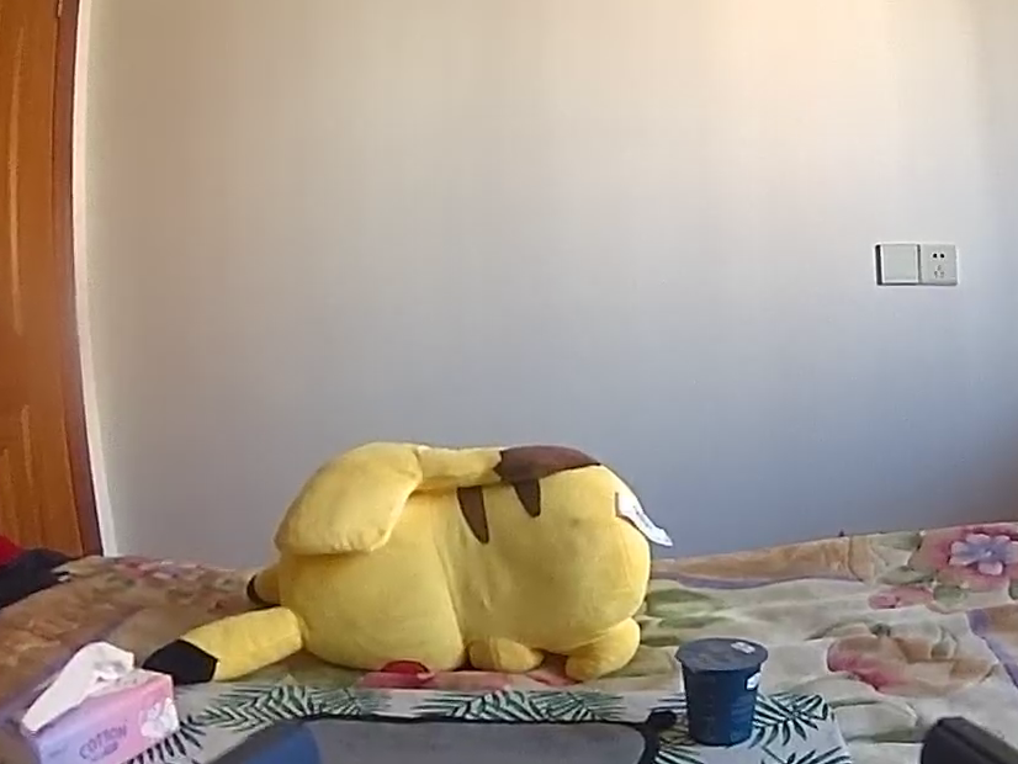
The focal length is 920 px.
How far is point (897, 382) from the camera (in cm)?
182.5
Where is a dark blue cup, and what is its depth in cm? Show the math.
Location: (719, 669)
Endpoints: (722, 638), (722, 744)
Size in pixels = 744 - 638 = 106 px
Real size ~ 8.1 cm
Distance = focal length * real size / size in pixels = 920 * 8.1 / 106 = 70.3 cm
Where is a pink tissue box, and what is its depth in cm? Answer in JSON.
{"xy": [48, 763], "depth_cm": 54.5}
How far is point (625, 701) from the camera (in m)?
0.76
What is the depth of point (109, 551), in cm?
204.7
